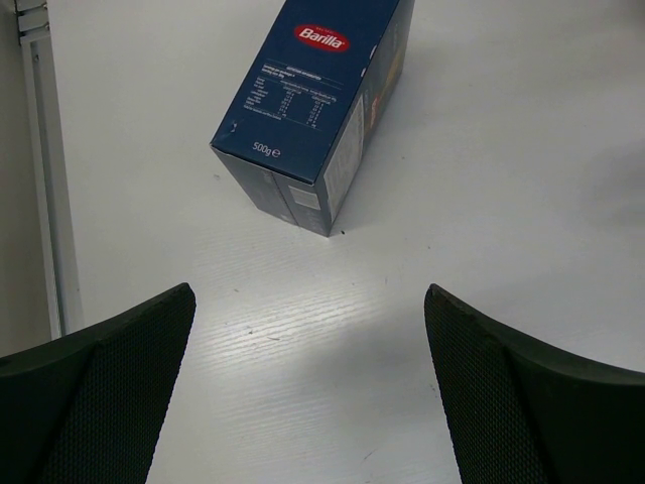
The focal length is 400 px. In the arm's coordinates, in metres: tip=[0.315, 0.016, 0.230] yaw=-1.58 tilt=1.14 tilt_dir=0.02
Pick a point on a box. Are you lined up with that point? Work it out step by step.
Box: pixel (294, 133)
Where the gripper would land, going straight down: (331, 324)
Offset right in the picture ≈ -0.018 m
Offset up in the picture ≈ 0.111 m
Picture right, in the arm's axes = (cos(yaw), sin(yaw)) = (cos(-1.58), sin(-1.58)) = (-0.009, -1.000)
Picture up, in the arm's axes = (-sin(yaw), cos(yaw)) = (1.000, -0.009)
Move = offset right × picture right + offset up × picture up = -0.018 × (-0.009, -1.000) + 0.111 × (1.000, -0.009) = (0.111, 0.017) m
Goal = tip + move = (0.315, 0.016) + (0.111, 0.017) = (0.426, 0.033) m
Distance to move = √(0.111² + 0.017²) = 0.112 m
Lined up (within 0.02 m)? 0.112 ≥ 0.02, so no
